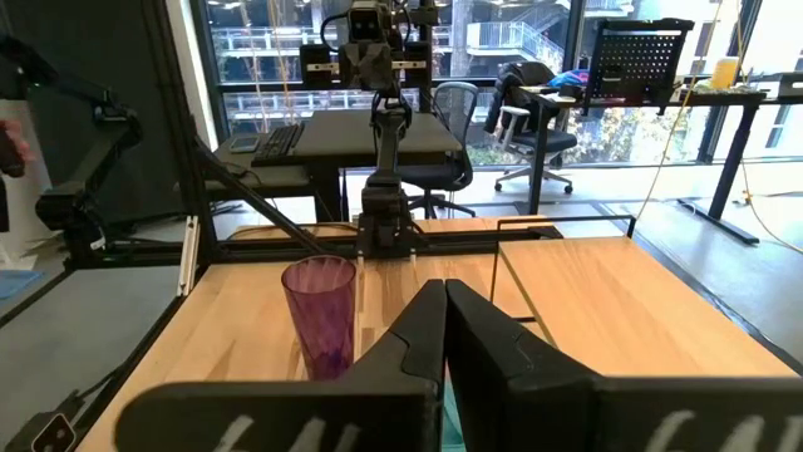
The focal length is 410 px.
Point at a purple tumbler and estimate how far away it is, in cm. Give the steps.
Position in the image: (319, 278)
Edges: (292, 318), (353, 318)
Size in the image = 353 - 292 = 61 px
Physical size: about 7.2 cm
Depth = focal length * physical size / size in the image = 410 * 7.2 / 61 = 48.4 cm
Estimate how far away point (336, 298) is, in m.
0.47
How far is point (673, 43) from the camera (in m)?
2.06
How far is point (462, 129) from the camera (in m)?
3.19
